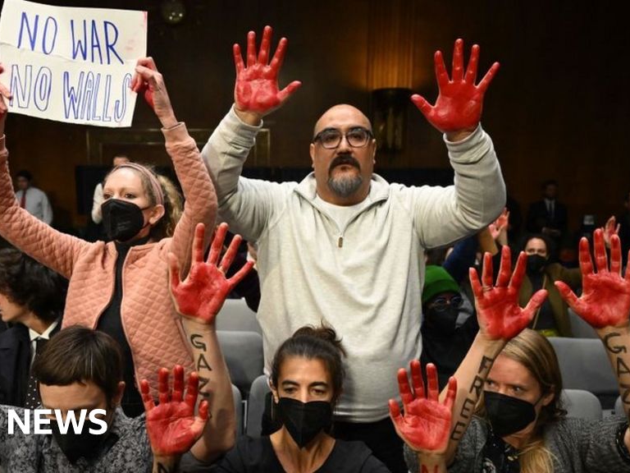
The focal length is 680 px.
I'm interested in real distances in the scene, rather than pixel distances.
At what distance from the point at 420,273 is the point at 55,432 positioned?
99 cm

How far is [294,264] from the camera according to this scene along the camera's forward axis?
176 centimetres

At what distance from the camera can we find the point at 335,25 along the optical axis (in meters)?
8.39

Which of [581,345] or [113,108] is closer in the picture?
[113,108]

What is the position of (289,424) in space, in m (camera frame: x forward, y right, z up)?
(1.55, -0.06, -0.43)

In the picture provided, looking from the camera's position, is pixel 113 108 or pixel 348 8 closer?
pixel 113 108

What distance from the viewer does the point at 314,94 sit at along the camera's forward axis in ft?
27.9

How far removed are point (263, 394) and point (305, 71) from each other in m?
6.64

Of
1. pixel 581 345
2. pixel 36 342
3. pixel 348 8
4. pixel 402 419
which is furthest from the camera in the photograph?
pixel 348 8

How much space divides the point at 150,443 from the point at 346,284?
60cm

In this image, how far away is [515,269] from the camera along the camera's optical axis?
1450 millimetres

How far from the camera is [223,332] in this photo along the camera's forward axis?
3.07 meters

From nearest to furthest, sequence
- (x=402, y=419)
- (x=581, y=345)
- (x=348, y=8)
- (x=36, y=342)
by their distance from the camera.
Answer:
(x=402, y=419)
(x=36, y=342)
(x=581, y=345)
(x=348, y=8)

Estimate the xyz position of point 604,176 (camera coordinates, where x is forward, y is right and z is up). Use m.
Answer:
(8.85, 3.70, 0.77)

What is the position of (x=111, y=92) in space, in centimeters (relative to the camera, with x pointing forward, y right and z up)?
(182, -55, 39)

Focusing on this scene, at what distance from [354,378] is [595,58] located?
8.11 m

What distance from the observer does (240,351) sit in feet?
9.76

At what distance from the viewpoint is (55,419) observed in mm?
1472

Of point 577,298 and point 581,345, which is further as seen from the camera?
point 581,345

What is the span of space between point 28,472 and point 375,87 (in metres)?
7.41

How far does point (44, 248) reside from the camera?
184 cm

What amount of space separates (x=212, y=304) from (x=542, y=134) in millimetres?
8127

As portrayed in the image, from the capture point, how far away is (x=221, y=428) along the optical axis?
1556 millimetres
